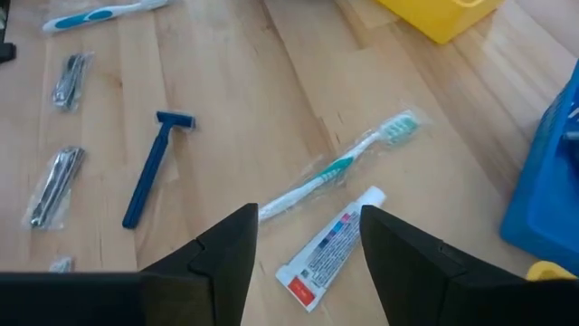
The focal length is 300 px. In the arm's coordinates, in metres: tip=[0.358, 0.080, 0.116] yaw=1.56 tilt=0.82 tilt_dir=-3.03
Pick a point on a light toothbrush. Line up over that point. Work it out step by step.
Light toothbrush: at (335, 167)
Going straight down, the gripper lands at: (321, 260)
Error right in the picture ≈ 0.013 m
Error up in the picture ≈ 0.075 m
Picture right, in the arm's axes = (cos(yaw), sin(yaw)) = (cos(1.56), sin(1.56)) = (0.011, 1.000)
Picture up, in the arm's axes = (-sin(yaw), cos(yaw)) = (-1.000, 0.011)
Move = error right * picture right + error up * picture up = 0.013 * (0.011, 1.000) + 0.075 * (-1.000, 0.011) = (-0.075, 0.014) m
New position = tip + move = (0.358, 0.080) + (-0.075, 0.014) = (0.283, 0.094) m
Distance to move = sqrt((-0.075)^2 + 0.014^2) = 0.076 m
Lined up to begin with (within 0.02 m)? 0.076 >= 0.02, so no
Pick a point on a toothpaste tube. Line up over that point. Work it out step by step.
Toothpaste tube: at (330, 246)
Going straight down, the gripper lands at: (321, 260)
Error right in the picture ≈ 0.006 m
Error up in the picture ≈ 0.009 m
Picture right, in the arm's axes = (cos(yaw), sin(yaw)) = (cos(1.56), sin(1.56)) = (0.011, 1.000)
Picture up, in the arm's axes = (-sin(yaw), cos(yaw)) = (-1.000, 0.011)
Move = error right * picture right + error up * picture up = 0.006 * (0.011, 1.000) + 0.009 * (-1.000, 0.011) = (-0.009, 0.006) m
New position = tip + move = (0.358, 0.080) + (-0.009, 0.006) = (0.349, 0.086) m
Distance to move = sqrt((-0.009)^2 + 0.006^2) = 0.011 m
Lined up to begin with (within 0.02 m)? 0.011 < 0.02, so yes
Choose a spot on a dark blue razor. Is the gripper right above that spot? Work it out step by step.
Dark blue razor: at (154, 167)
Going straight down, the gripper lands at: (321, 260)
Error right in the picture ≈ -0.146 m
Error up in the picture ≈ 0.080 m
Picture right, in the arm's axes = (cos(yaw), sin(yaw)) = (cos(1.56), sin(1.56)) = (0.011, 1.000)
Picture up, in the arm's axes = (-sin(yaw), cos(yaw)) = (-1.000, 0.011)
Move = error right * picture right + error up * picture up = -0.146 * (0.011, 1.000) + 0.080 * (-1.000, 0.011) = (-0.082, -0.145) m
New position = tip + move = (0.358, 0.080) + (-0.082, -0.145) = (0.276, -0.065) m
Distance to move = sqrt((-0.082)^2 + (-0.145)^2) = 0.167 m
Lined up (within 0.02 m)? 0.167 >= 0.02, so no
